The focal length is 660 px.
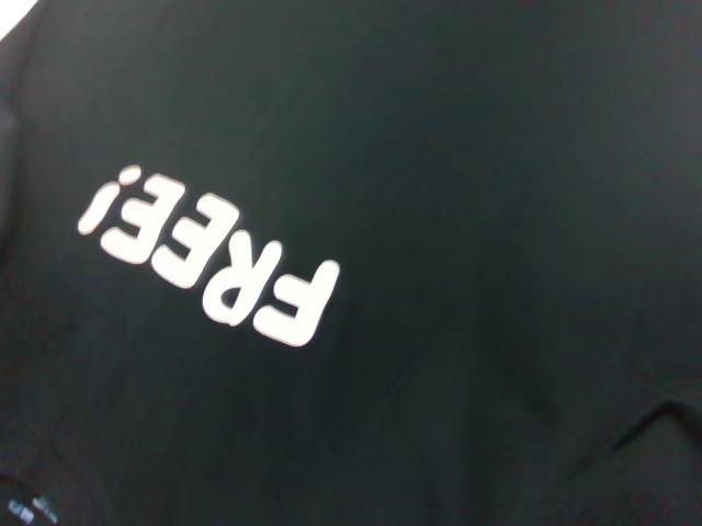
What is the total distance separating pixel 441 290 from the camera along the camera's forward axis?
0.317 meters

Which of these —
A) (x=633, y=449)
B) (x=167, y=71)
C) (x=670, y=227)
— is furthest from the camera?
(x=167, y=71)

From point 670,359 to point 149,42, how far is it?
1.275ft

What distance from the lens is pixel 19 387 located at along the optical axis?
364 millimetres

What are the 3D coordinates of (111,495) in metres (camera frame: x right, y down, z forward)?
(-0.117, 0.110, 0.319)

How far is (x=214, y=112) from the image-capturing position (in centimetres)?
41.8

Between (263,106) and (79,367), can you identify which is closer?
(79,367)

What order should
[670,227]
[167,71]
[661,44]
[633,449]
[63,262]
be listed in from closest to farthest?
1. [633,449]
2. [670,227]
3. [661,44]
4. [63,262]
5. [167,71]

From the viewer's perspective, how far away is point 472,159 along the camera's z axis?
0.347 meters

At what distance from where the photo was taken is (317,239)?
13.84 inches

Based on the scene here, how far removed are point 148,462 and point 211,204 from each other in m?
0.145

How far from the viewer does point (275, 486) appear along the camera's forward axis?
29.8 cm

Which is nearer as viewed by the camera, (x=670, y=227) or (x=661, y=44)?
(x=670, y=227)

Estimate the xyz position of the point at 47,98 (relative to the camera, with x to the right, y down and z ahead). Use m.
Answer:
(-0.219, -0.118, 0.473)

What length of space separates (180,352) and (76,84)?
0.238 metres

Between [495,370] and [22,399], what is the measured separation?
25.1 centimetres

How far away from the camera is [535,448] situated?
0.273 meters

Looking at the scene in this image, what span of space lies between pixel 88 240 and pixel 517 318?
0.256 metres

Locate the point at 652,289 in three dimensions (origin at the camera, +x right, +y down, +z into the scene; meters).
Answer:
(0.127, 0.011, 0.289)

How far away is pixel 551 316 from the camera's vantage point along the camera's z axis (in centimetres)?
29.6

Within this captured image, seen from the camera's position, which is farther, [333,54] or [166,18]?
[166,18]

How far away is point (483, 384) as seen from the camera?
0.956 ft

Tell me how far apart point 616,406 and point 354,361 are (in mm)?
115
